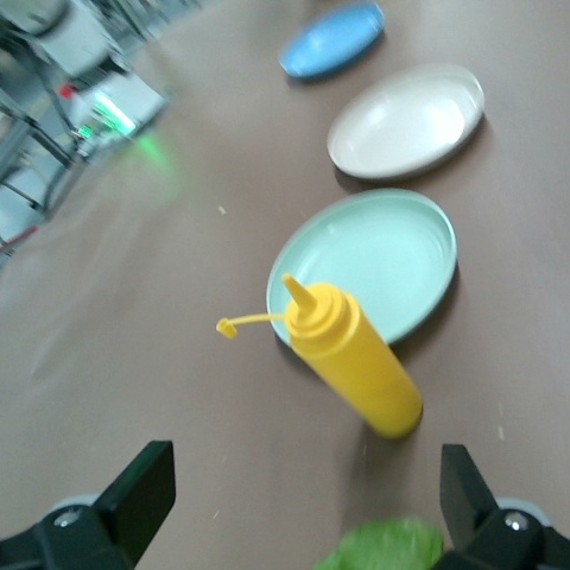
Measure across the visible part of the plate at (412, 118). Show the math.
Physical size ≈ 19.5 cm
Edge pixels: (332, 157), (481, 89)
Apparent size = √((481 - 332)² + (157 - 89)²) = 164 px
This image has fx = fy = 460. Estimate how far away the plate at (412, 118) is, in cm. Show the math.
Distance from the camera = focal length · physical size / apparent size = 460 · 19.5 / 164 = 54.7 cm
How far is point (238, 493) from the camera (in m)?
0.385
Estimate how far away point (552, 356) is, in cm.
34.2
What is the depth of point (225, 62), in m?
1.058
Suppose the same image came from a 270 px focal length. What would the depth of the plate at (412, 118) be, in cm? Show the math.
Distance from the camera = focal length · physical size / apparent size = 270 · 19.5 / 164 = 32.1 cm
